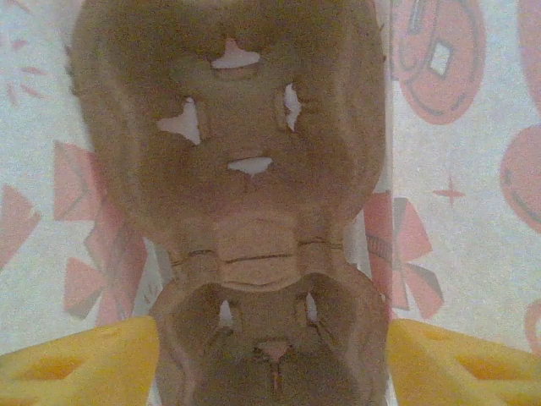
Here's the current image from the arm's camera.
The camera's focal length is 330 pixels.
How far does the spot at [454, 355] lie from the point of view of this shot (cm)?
6.9 centimeters

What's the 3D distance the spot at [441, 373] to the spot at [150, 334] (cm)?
7.0 centimeters

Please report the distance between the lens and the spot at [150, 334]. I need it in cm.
8.9 centimeters

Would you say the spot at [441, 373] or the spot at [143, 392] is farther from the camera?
The spot at [143, 392]

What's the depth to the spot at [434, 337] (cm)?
7.8 centimeters

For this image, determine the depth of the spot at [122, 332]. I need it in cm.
7.9 centimeters

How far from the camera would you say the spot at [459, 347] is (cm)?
7.2 centimeters

